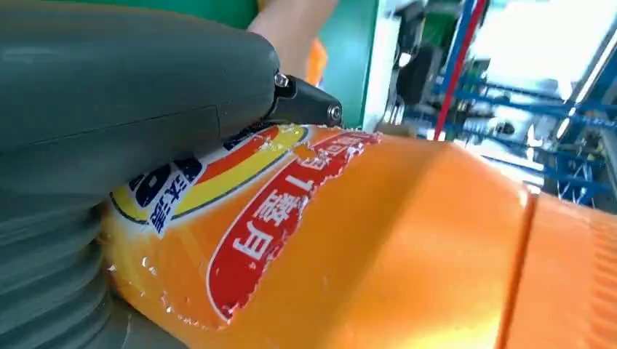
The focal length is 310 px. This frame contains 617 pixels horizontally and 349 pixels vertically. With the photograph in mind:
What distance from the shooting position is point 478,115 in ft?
11.125

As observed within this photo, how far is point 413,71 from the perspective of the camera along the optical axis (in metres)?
1.080

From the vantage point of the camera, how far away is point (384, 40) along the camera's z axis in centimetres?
79.2

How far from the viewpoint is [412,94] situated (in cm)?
112.3

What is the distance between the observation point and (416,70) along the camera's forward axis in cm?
107.9
